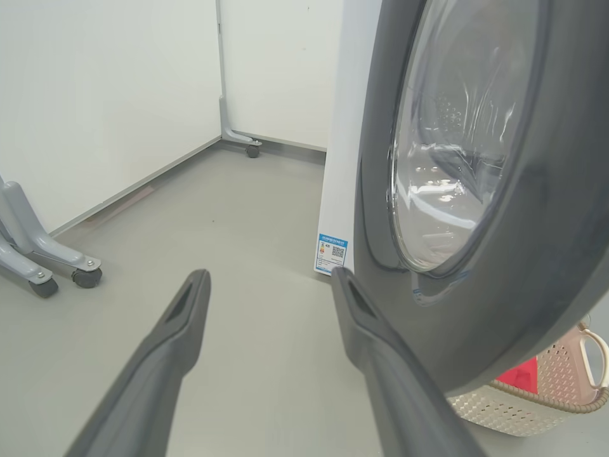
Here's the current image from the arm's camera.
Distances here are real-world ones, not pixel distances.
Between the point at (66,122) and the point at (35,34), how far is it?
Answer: 196 millimeters
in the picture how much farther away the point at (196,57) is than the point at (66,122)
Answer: 323 millimeters
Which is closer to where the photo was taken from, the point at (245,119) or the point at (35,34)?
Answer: the point at (35,34)
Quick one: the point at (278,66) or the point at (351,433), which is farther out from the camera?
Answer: the point at (278,66)
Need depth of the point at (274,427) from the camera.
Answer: 472 millimeters
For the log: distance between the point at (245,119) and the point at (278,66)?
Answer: 253 millimeters
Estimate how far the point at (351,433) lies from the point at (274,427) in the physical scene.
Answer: 126 millimeters
